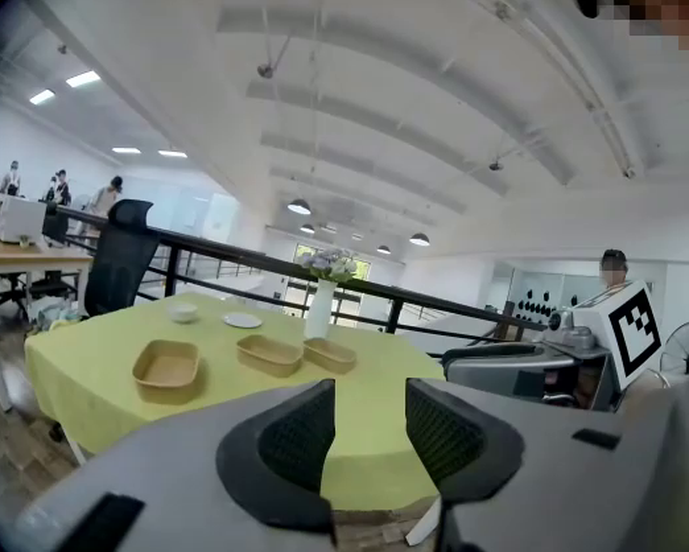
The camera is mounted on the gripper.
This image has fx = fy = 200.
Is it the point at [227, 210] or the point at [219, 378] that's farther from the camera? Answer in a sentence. For the point at [227, 210] versus the point at [219, 378], the deeper object is the point at [227, 210].
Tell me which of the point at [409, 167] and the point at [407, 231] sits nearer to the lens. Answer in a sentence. Measured from the camera, the closer of the point at [409, 167] and the point at [407, 231] is the point at [409, 167].
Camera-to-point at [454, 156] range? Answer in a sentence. Seen from the camera, the point at [454, 156] lies at a depth of 3.10 m.
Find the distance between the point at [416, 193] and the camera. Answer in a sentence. The point at [416, 193] sits 4.38 m from the camera.
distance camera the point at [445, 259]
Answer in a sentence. The point at [445, 259] appears at a camera distance of 5.15 m.
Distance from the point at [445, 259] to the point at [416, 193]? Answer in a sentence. The estimated distance from the point at [445, 259] to the point at [416, 193] is 2.06 m.
